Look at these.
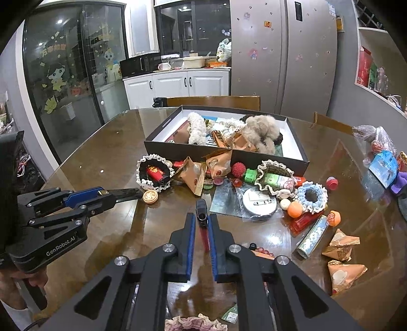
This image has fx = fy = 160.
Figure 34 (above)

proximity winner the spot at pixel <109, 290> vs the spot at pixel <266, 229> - the spot at pixel <109, 290>
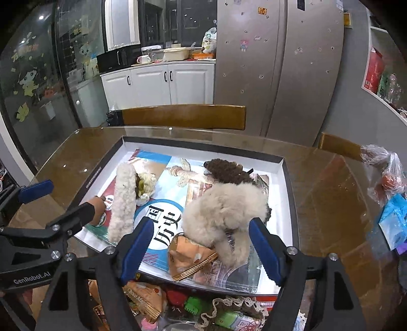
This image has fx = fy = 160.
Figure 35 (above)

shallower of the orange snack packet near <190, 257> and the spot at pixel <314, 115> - the orange snack packet near <190, 257>
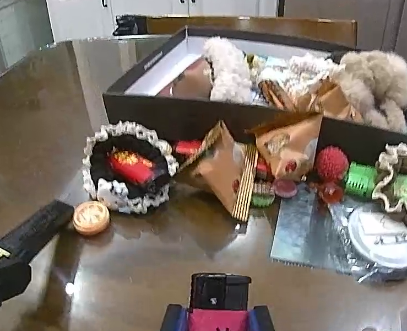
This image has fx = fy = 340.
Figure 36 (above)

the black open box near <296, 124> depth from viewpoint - 21 centimeters
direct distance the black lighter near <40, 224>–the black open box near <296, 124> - 17 centimeters
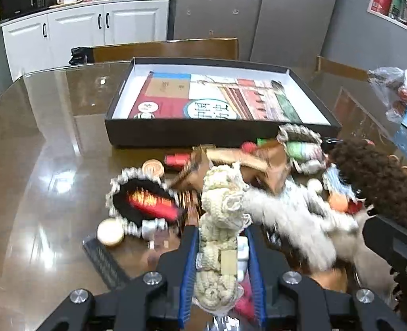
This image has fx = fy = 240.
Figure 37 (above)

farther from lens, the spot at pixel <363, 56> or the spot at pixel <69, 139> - the spot at pixel <363, 56>
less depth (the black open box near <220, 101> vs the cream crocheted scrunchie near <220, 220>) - the cream crocheted scrunchie
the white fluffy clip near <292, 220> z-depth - 19 centimeters
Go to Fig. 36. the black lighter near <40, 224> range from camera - 18 centimeters
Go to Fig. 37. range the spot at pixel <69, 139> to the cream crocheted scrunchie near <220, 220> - 28 centimeters
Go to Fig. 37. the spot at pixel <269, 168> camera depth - 24 centimeters
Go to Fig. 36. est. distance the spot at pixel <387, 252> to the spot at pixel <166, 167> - 16 centimeters
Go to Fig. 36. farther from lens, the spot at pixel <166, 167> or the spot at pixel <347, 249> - the spot at pixel <166, 167>
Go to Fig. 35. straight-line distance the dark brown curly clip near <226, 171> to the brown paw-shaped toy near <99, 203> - 18 centimeters
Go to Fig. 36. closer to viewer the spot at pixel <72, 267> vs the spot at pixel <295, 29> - the spot at pixel <72, 267>
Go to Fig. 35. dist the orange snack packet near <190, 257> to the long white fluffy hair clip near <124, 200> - 10 centimeters
